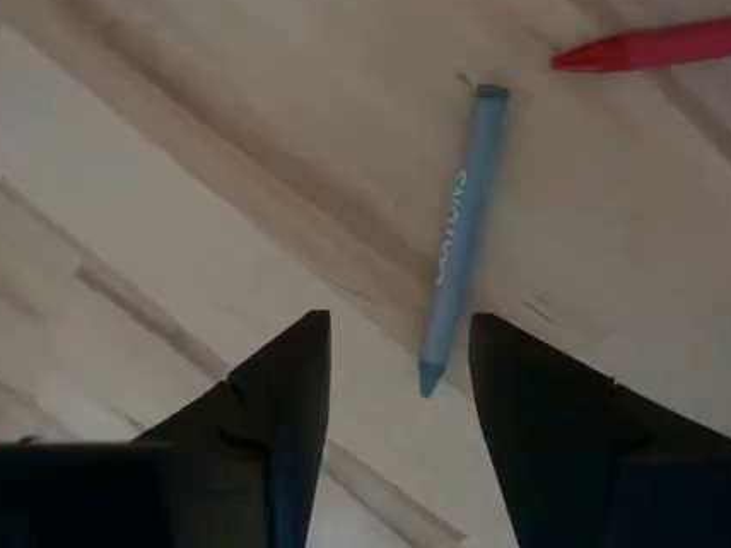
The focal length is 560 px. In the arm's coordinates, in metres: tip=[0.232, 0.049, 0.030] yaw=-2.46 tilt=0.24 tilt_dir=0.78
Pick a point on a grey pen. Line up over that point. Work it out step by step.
Grey pen: at (477, 174)
Going straight down, the gripper lands at: (437, 258)
Offset right in the image ≈ 0.009 m
Offset up in the image ≈ 0.024 m
Image right, in the arm's axes = (cos(yaw), sin(yaw)) = (cos(-2.46), sin(-2.46)) = (-0.777, -0.630)
Image up, in the arm's axes = (-sin(yaw), cos(yaw)) = (0.630, -0.777)
Move = offset right × image right + offset up × image up = 0.009 × (-0.777, -0.630) + 0.024 × (0.630, -0.777) = (0.008, -0.024) m
New position = tip + move = (0.232, 0.049) + (0.008, -0.024) = (0.240, 0.025) m
Length of the move = √(0.008² + (-0.024)²) = 0.025 m
Already lined up (within 0.02 m)? 0.025 ≥ 0.02, so no
